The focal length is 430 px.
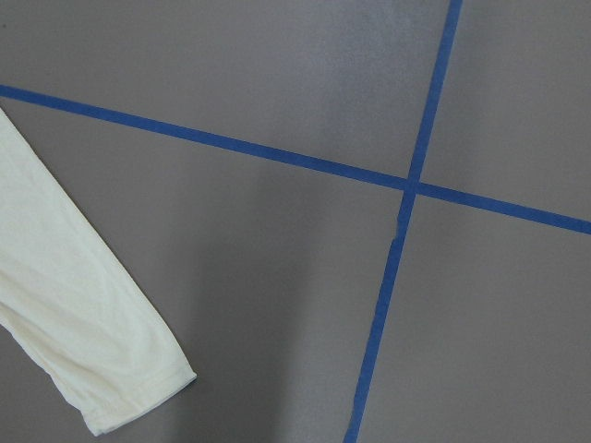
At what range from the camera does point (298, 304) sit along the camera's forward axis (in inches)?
13.75

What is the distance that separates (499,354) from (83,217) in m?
0.359

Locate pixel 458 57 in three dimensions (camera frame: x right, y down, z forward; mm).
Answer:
(133, -134, 352)

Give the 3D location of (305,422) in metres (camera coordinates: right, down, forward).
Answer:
(0.007, 0.163, 0.344)

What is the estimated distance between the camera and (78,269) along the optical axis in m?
0.359

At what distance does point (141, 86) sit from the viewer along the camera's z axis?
14.46 inches

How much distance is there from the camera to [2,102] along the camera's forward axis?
37.5cm

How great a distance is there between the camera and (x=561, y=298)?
337 millimetres

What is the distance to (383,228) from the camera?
0.348 m

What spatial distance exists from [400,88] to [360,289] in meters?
0.169

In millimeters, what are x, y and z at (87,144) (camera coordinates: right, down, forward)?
(-181, -65, 368)

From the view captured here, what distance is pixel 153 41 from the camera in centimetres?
36.9

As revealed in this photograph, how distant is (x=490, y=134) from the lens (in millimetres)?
347

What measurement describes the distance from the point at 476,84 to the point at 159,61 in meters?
0.268

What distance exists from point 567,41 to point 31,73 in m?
0.456

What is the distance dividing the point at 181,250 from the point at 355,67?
0.211 metres

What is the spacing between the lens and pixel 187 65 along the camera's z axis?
0.366 metres

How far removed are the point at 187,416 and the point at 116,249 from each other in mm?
151

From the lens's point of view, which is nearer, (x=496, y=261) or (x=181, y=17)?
(x=496, y=261)
